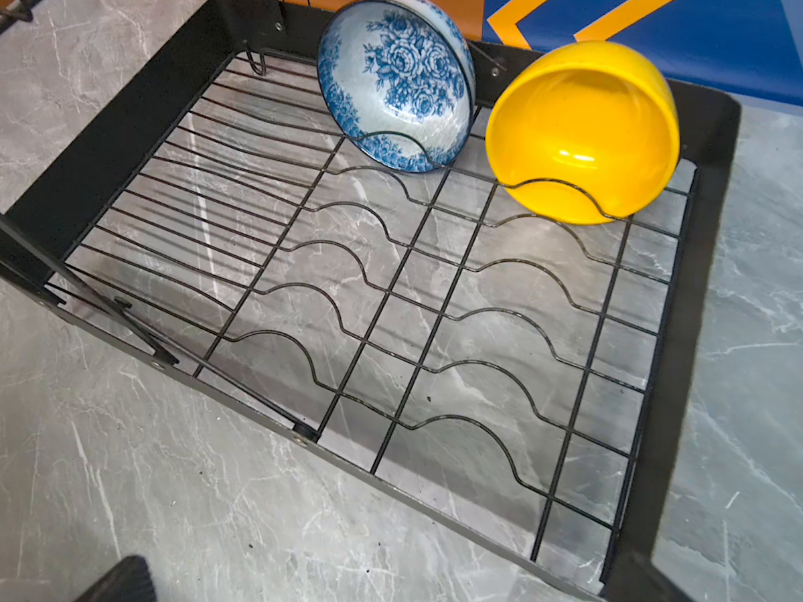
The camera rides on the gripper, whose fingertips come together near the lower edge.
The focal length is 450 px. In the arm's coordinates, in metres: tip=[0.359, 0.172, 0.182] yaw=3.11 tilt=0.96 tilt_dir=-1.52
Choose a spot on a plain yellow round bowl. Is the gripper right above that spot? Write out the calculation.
Plain yellow round bowl: pixel (585, 112)
Going straight down, the gripper lands at: (420, 576)
Error right in the picture ≈ 0.117 m
Error up in the picture ≈ 0.246 m
Picture right, in the arm's axes = (cos(yaw), sin(yaw)) = (cos(3.11), sin(3.11)) = (-1.000, 0.032)
Picture up, in the arm's axes = (-sin(yaw), cos(yaw)) = (-0.032, -1.000)
Move = error right × picture right + error up × picture up = 0.117 × (-1.000, 0.032) + 0.246 × (-0.032, -1.000) = (-0.125, -0.242) m
New position = tip + move = (0.359, 0.172) + (-0.125, -0.242) = (0.234, -0.070) m
Length of the move = √((-0.125)² + (-0.242)²) = 0.272 m
Lined up (within 0.02 m)? 0.272 ≥ 0.02, so no
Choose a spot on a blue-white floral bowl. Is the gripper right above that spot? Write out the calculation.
Blue-white floral bowl: pixel (393, 76)
Going straight down, the gripper lands at: (420, 576)
Error right in the picture ≈ -0.007 m
Error up in the picture ≈ 0.318 m
Picture right, in the arm's axes = (cos(yaw), sin(yaw)) = (cos(3.11), sin(3.11)) = (-1.000, 0.032)
Picture up, in the arm's axes = (-sin(yaw), cos(yaw)) = (-0.032, -1.000)
Move = error right × picture right + error up × picture up = -0.007 × (-1.000, 0.032) + 0.318 × (-0.032, -1.000) = (-0.003, -0.318) m
New position = tip + move = (0.359, 0.172) + (-0.003, -0.318) = (0.356, -0.146) m
Length of the move = √((-0.003)² + (-0.318)²) = 0.318 m
Lined up (within 0.02 m)? 0.318 ≥ 0.02, so no
